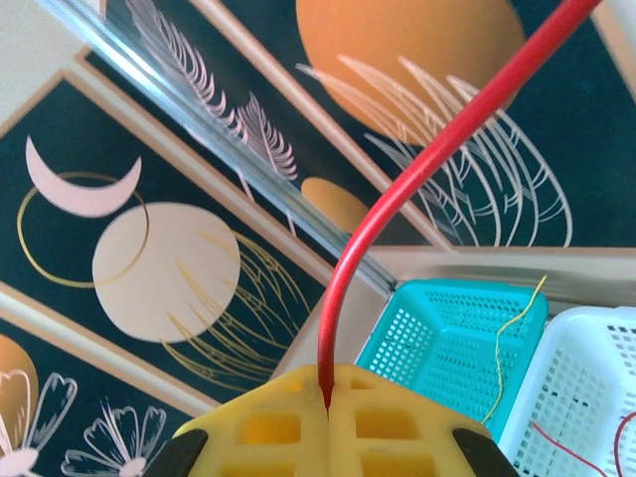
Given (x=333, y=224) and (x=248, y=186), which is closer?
(x=248, y=186)

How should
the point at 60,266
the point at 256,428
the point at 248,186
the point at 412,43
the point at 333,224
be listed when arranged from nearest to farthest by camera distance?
the point at 256,428 < the point at 412,43 < the point at 60,266 < the point at 248,186 < the point at 333,224

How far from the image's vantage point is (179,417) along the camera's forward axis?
0.712m

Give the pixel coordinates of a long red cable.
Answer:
(417, 180)

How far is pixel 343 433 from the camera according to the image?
62 mm

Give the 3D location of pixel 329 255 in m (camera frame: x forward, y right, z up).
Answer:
(0.862, 0.026, -0.029)

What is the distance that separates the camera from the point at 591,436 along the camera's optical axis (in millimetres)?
421

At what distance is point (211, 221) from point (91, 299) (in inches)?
9.42

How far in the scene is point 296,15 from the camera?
1.312 ft

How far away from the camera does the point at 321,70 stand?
0.450 meters

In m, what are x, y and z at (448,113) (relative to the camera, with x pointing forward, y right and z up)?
(0.401, 0.134, 0.132)

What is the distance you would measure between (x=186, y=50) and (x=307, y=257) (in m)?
0.446

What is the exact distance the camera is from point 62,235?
2.050ft

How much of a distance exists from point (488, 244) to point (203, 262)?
0.492 meters

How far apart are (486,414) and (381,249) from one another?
369mm

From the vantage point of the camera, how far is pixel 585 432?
0.421 meters

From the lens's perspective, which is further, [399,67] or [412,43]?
[399,67]

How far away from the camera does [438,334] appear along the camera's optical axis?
0.676m
